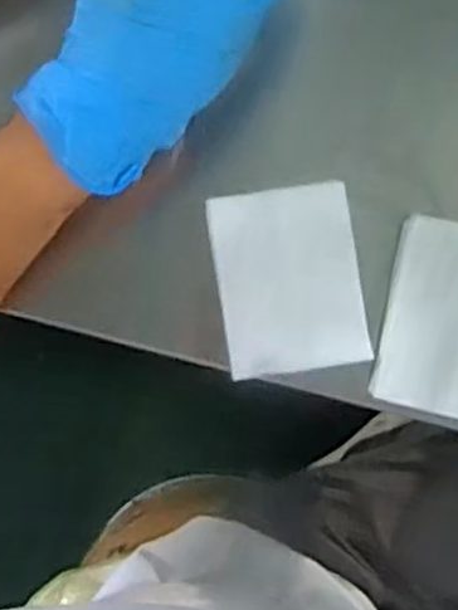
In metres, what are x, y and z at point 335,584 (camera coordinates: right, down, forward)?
(0.075, 0.200, 0.606)

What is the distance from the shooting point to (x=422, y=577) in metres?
0.64

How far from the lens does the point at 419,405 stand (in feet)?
1.34

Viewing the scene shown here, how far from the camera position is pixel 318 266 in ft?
1.34

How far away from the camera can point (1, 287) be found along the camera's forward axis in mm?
383

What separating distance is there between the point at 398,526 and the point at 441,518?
3.3 cm

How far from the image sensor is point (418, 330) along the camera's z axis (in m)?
0.41

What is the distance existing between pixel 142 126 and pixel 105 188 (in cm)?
2.9

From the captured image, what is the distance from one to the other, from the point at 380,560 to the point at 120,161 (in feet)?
1.41

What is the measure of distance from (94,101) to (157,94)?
0.082 ft

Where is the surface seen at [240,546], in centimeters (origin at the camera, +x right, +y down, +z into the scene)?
(0.8, 17.9, 62.4)

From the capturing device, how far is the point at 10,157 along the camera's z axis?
33.1 cm

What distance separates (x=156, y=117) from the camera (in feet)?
1.09

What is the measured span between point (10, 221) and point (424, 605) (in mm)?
456

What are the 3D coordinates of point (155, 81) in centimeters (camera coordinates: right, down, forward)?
(-2.9, -8.8, 32.3)

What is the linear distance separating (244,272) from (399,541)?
340mm

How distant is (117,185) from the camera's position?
1.114 feet

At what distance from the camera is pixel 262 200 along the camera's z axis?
1.326 feet
